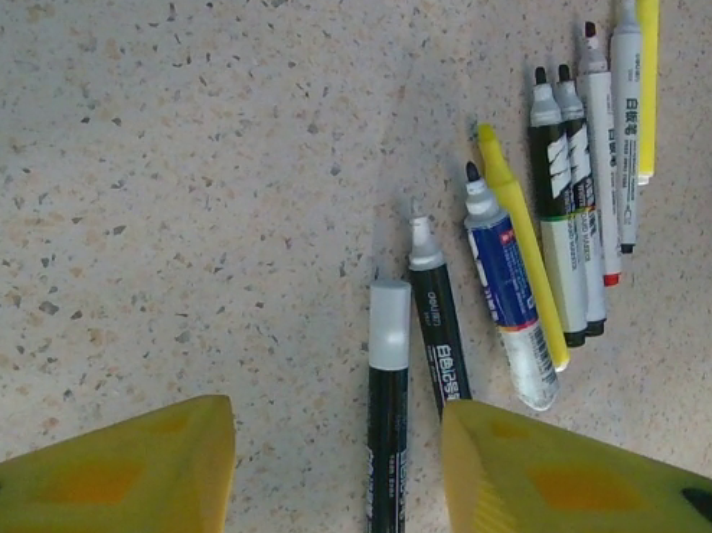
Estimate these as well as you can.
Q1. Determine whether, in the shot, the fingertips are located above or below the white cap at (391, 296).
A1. below

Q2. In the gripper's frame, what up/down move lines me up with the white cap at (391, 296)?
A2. down: 4.3 cm

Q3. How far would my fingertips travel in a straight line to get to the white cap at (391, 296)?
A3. 11.2 cm

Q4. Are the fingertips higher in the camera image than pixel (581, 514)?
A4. yes

